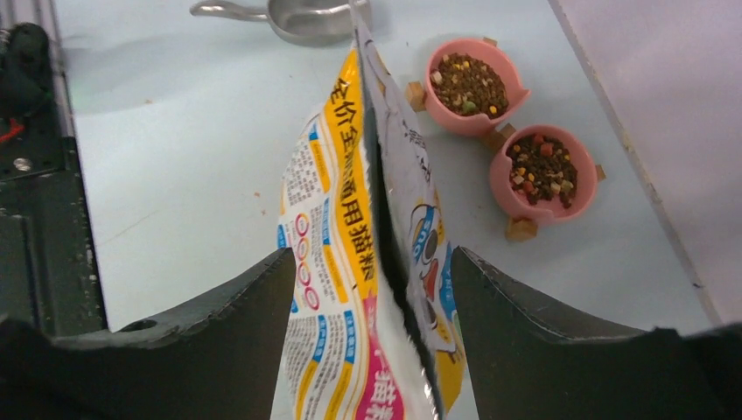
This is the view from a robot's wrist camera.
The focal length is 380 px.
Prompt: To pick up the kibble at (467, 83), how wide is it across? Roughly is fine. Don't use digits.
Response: eleven centimetres

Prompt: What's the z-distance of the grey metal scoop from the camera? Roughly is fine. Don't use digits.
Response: fifty-two centimetres

